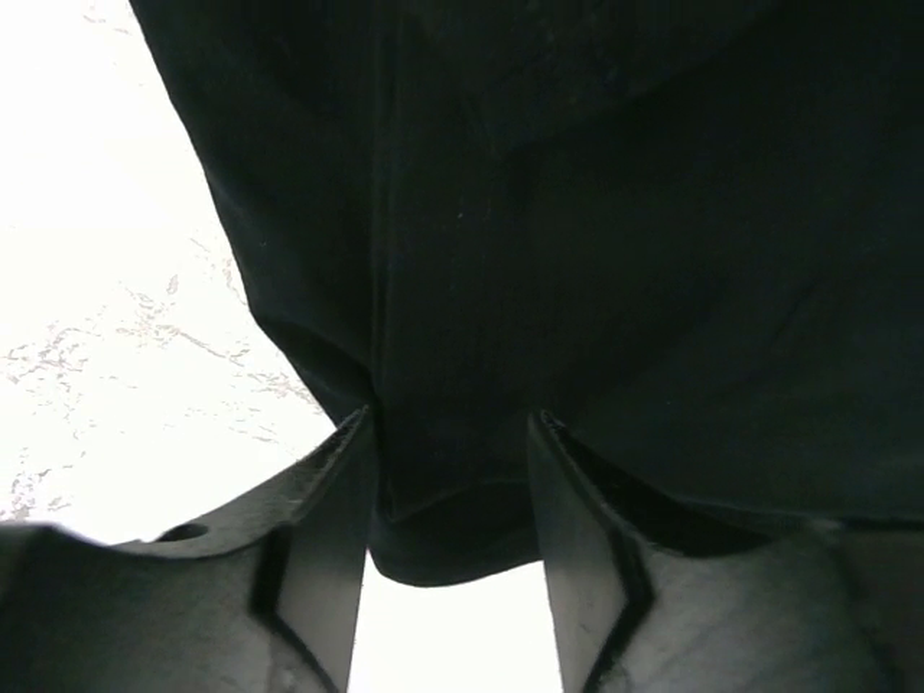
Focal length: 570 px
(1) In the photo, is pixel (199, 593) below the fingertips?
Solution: yes
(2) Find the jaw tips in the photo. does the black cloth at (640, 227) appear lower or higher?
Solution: higher
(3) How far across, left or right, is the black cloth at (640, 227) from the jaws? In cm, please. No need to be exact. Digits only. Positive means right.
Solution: 4
